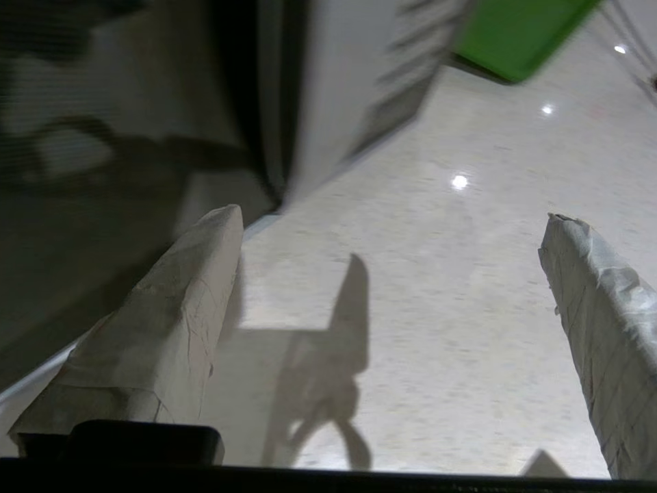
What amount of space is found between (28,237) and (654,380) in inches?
6.71

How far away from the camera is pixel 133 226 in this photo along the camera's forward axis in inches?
7.05

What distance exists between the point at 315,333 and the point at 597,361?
178 mm

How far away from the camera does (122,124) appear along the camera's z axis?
13.3 centimetres

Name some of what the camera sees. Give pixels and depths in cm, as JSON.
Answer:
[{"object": "green tray", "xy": [514, 33], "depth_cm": 37.6}]

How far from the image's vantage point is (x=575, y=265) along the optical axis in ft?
0.333

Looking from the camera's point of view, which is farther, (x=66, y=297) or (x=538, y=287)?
(x=538, y=287)

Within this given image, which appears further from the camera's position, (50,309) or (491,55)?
(491,55)

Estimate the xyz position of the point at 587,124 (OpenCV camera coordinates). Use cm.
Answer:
(22.4, -10.6, 36.6)

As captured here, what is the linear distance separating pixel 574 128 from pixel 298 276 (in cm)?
27.5

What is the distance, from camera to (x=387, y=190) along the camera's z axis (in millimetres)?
294

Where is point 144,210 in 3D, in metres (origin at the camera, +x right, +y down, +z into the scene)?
(-0.071, -0.014, 0.175)

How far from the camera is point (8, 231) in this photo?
5.38 inches

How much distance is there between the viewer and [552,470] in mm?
253

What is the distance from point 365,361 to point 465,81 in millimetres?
239

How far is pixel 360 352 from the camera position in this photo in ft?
0.842

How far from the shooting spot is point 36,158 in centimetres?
12.2

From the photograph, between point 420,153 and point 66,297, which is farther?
point 420,153
